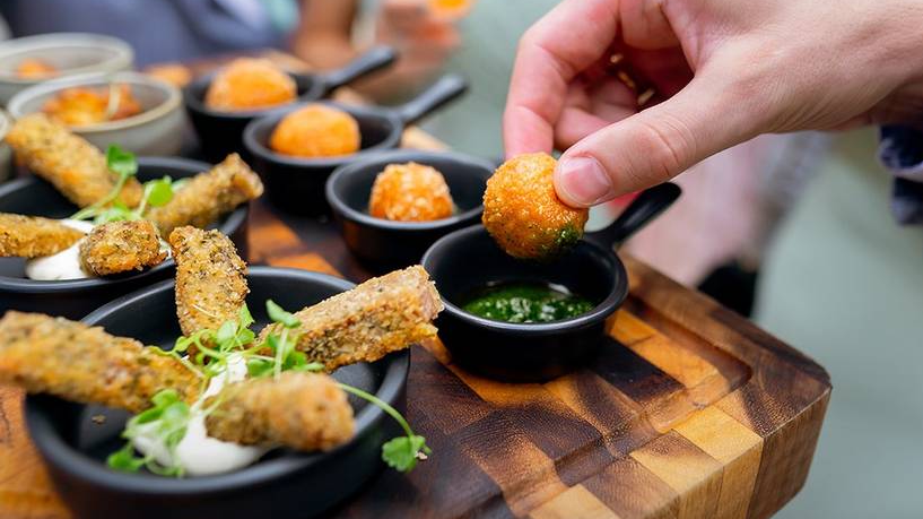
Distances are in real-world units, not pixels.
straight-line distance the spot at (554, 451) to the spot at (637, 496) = 1.4in
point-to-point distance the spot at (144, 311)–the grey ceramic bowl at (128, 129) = 6.6in
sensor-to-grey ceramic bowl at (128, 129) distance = 22.4in
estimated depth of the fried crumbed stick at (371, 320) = 15.9in
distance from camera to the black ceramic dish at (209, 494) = 13.8in
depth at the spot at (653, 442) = 16.7in
